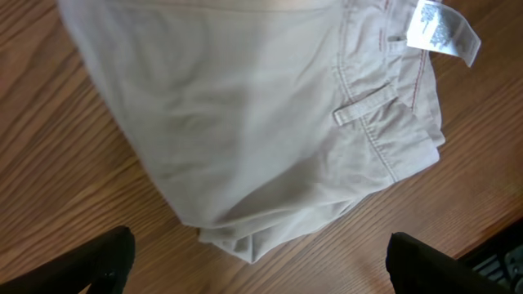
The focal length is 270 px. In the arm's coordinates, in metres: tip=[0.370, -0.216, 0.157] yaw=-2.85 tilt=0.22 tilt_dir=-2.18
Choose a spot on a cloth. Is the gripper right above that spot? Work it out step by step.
Cloth: pixel (270, 93)
Spot straight below the gripper: (237, 154)
Error right in the picture ≈ 0.023 m
Error up in the picture ≈ 0.040 m
Picture right, in the arm's axes = (cos(yaw), sin(yaw)) = (cos(-2.85), sin(-2.85)) = (-0.958, -0.287)
Picture up, in the arm's axes = (-sin(yaw), cos(yaw)) = (0.287, -0.958)
Move = error right * picture right + error up * picture up = 0.023 * (-0.958, -0.287) + 0.040 * (0.287, -0.958) = (-0.011, -0.045) m
Goal = tip + move = (0.370, -0.216) + (-0.011, -0.045) = (0.359, -0.261) m
Length of the move = sqrt((-0.011)^2 + (-0.045)^2) = 0.046 m
Lined up (within 0.02 m)? 0.046 >= 0.02, so no
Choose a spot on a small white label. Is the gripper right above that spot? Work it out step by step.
Small white label: pixel (440, 33)
Spot straight below the gripper: (237, 154)
Error right in the picture ≈ 0.176 m
Error up in the picture ≈ 0.086 m
Picture right, in the arm's axes = (cos(yaw), sin(yaw)) = (cos(-2.85), sin(-2.85)) = (-0.958, -0.287)
Picture up, in the arm's axes = (-sin(yaw), cos(yaw)) = (0.287, -0.958)
Move = error right * picture right + error up * picture up = 0.176 * (-0.958, -0.287) + 0.086 * (0.287, -0.958) = (-0.144, -0.133) m
Goal = tip + move = (0.370, -0.216) + (-0.144, -0.133) = (0.226, -0.349) m
Length of the move = sqrt((-0.144)^2 + (-0.133)^2) = 0.196 m
Lined up (within 0.02 m)? 0.196 >= 0.02, so no
